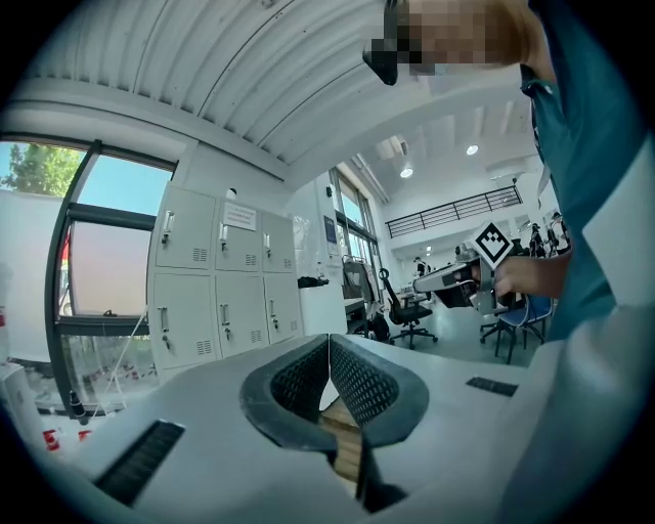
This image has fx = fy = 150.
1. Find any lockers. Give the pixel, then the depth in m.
[220, 298], 0.72m
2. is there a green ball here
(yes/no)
no
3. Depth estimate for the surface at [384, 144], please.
4.73m
